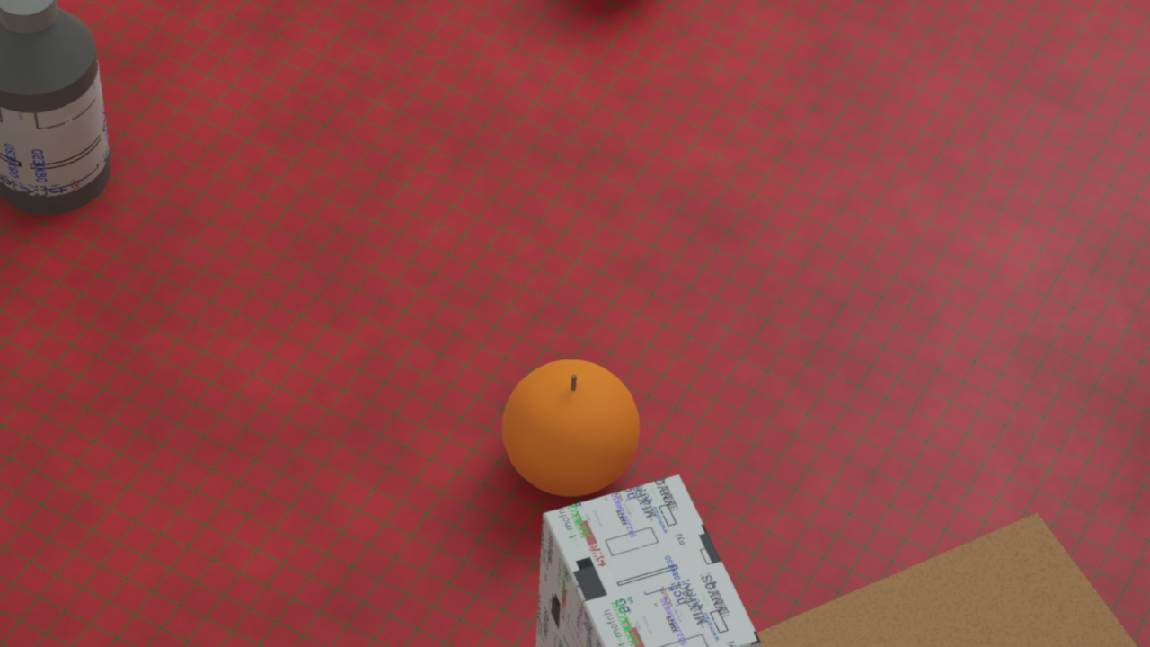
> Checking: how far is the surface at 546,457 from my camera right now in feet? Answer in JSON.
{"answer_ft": 4.6}
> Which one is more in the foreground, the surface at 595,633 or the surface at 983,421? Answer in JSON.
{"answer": "surface at 595,633"}
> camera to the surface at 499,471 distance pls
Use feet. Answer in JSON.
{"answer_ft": 4.7}
